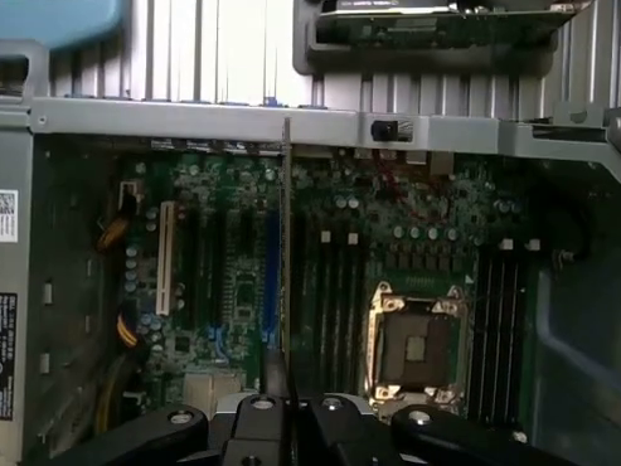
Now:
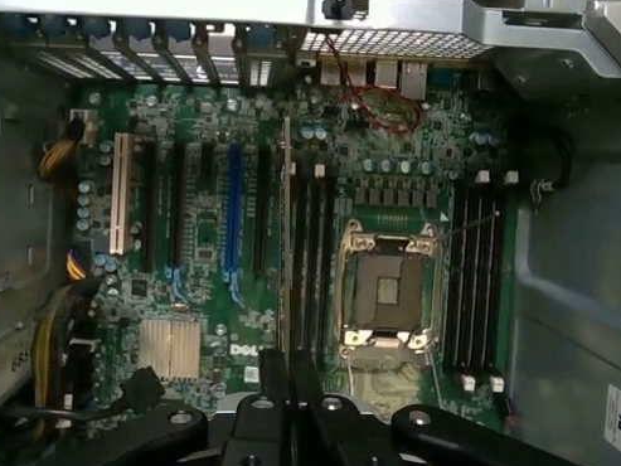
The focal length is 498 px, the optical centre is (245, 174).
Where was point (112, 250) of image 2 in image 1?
[158, 311]
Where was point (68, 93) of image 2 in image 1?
[115, 163]
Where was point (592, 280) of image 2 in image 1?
[612, 354]
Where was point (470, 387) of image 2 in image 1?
hidden
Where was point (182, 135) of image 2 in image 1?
[222, 202]
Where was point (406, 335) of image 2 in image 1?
[432, 390]
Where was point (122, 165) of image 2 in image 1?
[168, 233]
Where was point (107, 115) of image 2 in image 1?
[153, 184]
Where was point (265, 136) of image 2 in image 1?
[300, 204]
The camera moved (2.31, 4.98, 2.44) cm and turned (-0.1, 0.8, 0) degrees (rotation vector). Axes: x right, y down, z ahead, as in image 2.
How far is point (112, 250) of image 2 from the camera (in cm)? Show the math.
Same point in image 1: (158, 311)
Lens distortion: small
With the camera's turn undone = (158, 311) rotated by (0.1, -0.8, 0) degrees = (151, 310)
Disparity in y = 310 - 250 = 60 px
Pixels from centre = 310 - 174 = 136 px
Depth = (focal length · move down - pixels from centre · move ahead) / disparity = (498 · 4.98 - 136 · 2.44) / 60 = (2480.04 - 331.84) / 60 = 2148.2 / 60 = 35.8 cm
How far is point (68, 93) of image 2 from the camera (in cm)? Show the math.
Same point in image 1: (115, 163)
Lens distortion: small
With the camera's turn undone = (115, 163) rotated by (0.1, -0.8, 0) degrees = (108, 162)
Disparity in y = 162 - 93 = 69 px
Pixels from centre = 162 - 174 = -12 px
Depth = (focal length · move down - pixels from centre · move ahead) / disparity = (498 · 4.98 - (-12) · 2.44) / 69 = (2480.04 - (-29.28)) / 69 = 2509.32 / 69 = 36.4 cm
